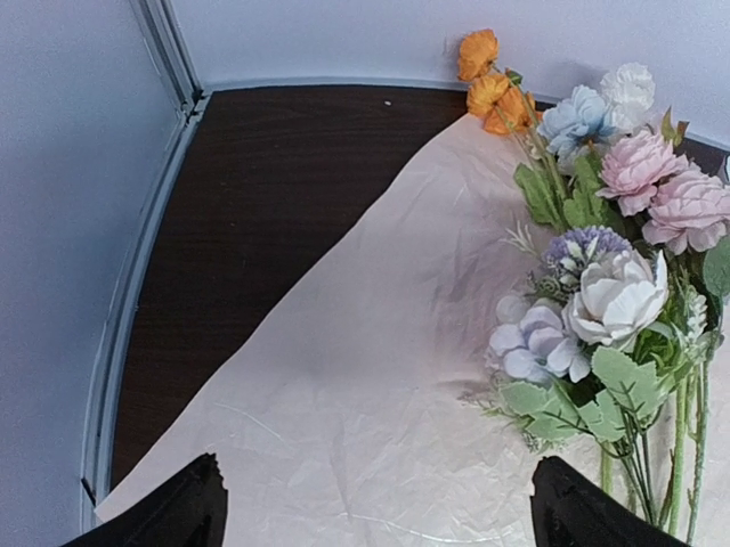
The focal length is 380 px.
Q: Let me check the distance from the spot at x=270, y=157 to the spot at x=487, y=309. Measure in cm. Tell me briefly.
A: Around 23.1 cm.
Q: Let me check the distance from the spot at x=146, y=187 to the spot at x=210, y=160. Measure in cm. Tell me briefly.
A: Around 9.0 cm.
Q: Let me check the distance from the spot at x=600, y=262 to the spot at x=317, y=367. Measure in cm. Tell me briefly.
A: Around 18.5 cm.
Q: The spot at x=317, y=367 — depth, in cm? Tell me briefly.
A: About 25.2 cm from the camera.
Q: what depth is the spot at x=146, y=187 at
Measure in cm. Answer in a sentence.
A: I'd say 35.2 cm.
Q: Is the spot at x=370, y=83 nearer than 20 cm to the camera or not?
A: Nope
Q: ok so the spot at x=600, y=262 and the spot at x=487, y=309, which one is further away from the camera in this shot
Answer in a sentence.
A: The spot at x=487, y=309 is the farther one.
